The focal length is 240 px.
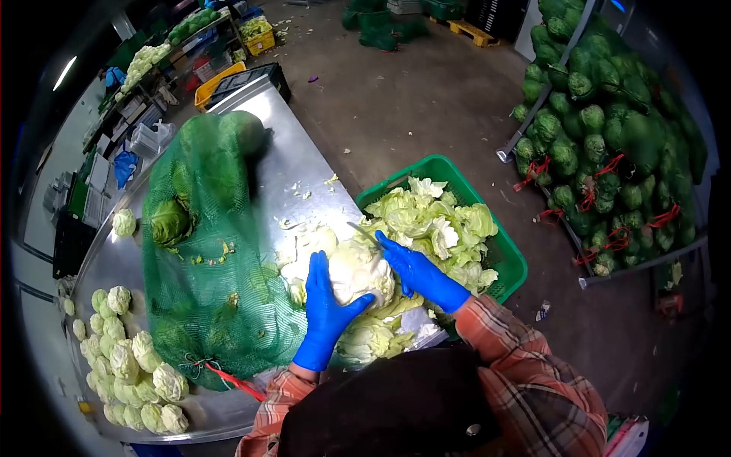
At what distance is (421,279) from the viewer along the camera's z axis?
35.9cm

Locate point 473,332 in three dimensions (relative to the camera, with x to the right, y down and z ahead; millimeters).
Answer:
(164, 164, 322)

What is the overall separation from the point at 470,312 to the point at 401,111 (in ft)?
5.416

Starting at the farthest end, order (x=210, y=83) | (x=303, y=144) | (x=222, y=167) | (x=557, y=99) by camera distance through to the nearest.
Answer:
(x=210, y=83) > (x=557, y=99) > (x=303, y=144) > (x=222, y=167)

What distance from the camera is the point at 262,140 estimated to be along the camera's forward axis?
61.5 centimetres

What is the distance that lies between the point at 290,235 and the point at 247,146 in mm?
285

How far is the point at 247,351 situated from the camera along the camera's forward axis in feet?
1.375

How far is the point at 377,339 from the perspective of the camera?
451 millimetres

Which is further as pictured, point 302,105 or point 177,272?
point 302,105

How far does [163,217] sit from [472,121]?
77.11 inches

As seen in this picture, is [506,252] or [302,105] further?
[302,105]

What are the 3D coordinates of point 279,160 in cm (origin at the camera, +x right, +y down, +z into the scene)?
(-26.7, -20.2, 63.4)

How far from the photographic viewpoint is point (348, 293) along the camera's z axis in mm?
382

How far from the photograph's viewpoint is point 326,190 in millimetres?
591

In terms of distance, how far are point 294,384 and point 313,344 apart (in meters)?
0.073

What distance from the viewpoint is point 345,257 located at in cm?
39.9

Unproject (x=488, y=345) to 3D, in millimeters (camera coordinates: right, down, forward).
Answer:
(185, 182, 301)

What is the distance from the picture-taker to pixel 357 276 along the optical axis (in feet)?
1.252

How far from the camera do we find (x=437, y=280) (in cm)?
36.2

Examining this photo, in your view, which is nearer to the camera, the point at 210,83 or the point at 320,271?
the point at 320,271

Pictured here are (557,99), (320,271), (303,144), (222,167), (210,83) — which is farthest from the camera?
(210,83)

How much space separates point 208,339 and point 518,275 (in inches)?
36.97

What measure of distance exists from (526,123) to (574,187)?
1.583 ft
